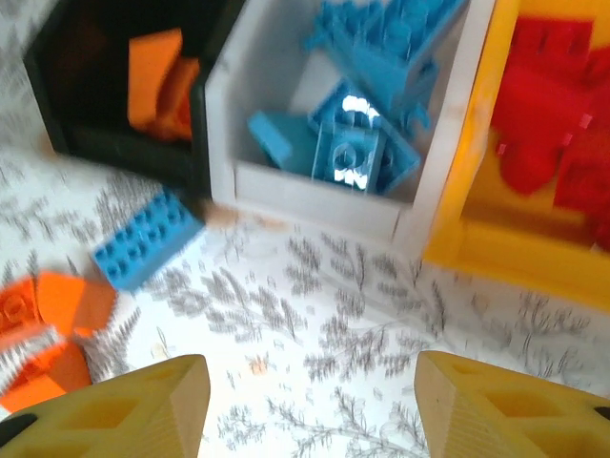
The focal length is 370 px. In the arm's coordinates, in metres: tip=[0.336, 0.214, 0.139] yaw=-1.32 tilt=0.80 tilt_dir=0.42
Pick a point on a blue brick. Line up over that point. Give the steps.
Blue brick: pixel (164, 226)
Going straight down, the gripper lands at: (347, 365)
Offset right in the picture ≈ -0.106 m
Offset up in the picture ≈ 0.081 m
Picture right, in the arm's axes = (cos(yaw), sin(yaw)) = (cos(-1.32), sin(-1.32)) = (0.248, -0.969)
Picture up, in the arm's axes = (-sin(yaw), cos(yaw)) = (0.969, 0.248)
Move = offset right * picture right + offset up * picture up = -0.106 * (0.248, -0.969) + 0.081 * (0.969, 0.248) = (0.052, 0.123) m
Goal = tip + move = (0.336, 0.214) + (0.052, 0.123) = (0.388, 0.337) m
Distance to move = sqrt(0.052^2 + 0.123^2) = 0.134 m
Lined up already (within 0.02 m)? 0.134 >= 0.02, so no
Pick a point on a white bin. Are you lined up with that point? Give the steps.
White bin: pixel (263, 71)
Going straight down, the gripper lands at: (347, 365)
Offset right in the picture ≈ -0.035 m
Offset up in the picture ≈ 0.154 m
Picture right, in the arm's axes = (cos(yaw), sin(yaw)) = (cos(-1.32), sin(-1.32)) = (0.248, -0.969)
Picture up, in the arm's axes = (-sin(yaw), cos(yaw)) = (0.969, 0.248)
Move = offset right * picture right + offset up * picture up = -0.035 * (0.248, -0.969) + 0.154 * (0.969, 0.248) = (0.141, 0.072) m
Goal = tip + move = (0.336, 0.214) + (0.141, 0.072) = (0.477, 0.286) m
Distance to move = sqrt(0.141^2 + 0.072^2) = 0.158 m
Lined up (within 0.02 m)? 0.158 >= 0.02, so no
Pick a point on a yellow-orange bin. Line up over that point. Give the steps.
Yellow-orange bin: pixel (494, 233)
Going straight down, the gripper lands at: (347, 365)
Offset right in the picture ≈ 0.073 m
Offset up in the picture ≈ 0.057 m
Picture right, in the arm's axes = (cos(yaw), sin(yaw)) = (cos(-1.32), sin(-1.32)) = (0.248, -0.969)
Picture up, in the arm's axes = (-sin(yaw), cos(yaw)) = (0.969, 0.248)
Move = offset right * picture right + offset up * picture up = 0.073 * (0.248, -0.969) + 0.057 * (0.969, 0.248) = (0.073, -0.057) m
Goal = tip + move = (0.336, 0.214) + (0.073, -0.057) = (0.409, 0.157) m
Distance to move = sqrt(0.073^2 + (-0.057)^2) = 0.093 m
Lined up already (within 0.02 m)? 0.093 >= 0.02, so no
